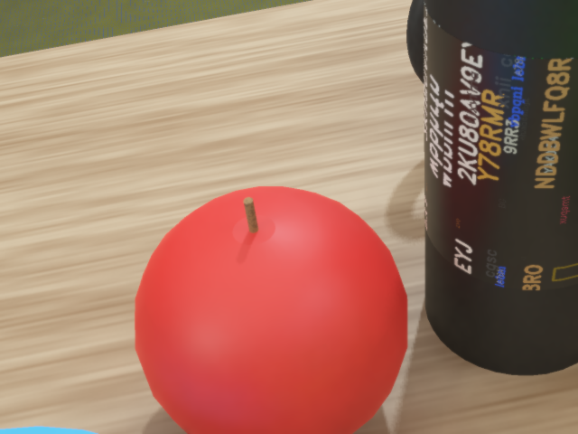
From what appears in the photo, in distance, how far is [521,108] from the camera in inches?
7.43

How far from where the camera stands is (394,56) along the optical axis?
1.303 feet

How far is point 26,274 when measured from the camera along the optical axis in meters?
0.315

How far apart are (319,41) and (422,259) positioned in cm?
16.2

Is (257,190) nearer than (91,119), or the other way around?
(257,190)

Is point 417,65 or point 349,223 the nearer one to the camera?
point 349,223

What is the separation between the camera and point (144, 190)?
1.128ft

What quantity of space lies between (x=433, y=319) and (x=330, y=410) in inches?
2.94

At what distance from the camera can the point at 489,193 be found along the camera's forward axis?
0.689ft

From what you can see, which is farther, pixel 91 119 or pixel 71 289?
pixel 91 119

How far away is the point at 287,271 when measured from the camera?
0.203 meters

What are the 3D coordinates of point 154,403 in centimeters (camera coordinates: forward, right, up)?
(26.4, -4.3, -6.0)

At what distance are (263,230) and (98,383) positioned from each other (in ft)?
0.321

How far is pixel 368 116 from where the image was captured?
0.364 meters

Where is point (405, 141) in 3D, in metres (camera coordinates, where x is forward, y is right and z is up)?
(0.348, 0.050, 0.032)

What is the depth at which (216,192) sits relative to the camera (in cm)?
33.8

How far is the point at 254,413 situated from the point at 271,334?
2.1 cm

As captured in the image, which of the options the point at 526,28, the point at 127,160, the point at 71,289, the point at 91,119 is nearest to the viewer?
the point at 526,28

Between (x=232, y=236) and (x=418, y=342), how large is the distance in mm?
90

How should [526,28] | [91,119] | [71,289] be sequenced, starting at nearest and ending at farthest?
[526,28]
[71,289]
[91,119]

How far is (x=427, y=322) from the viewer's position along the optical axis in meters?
0.275

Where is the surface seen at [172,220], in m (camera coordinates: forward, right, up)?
(0.328, -0.047, -0.001)

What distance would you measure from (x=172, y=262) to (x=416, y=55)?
0.146 metres
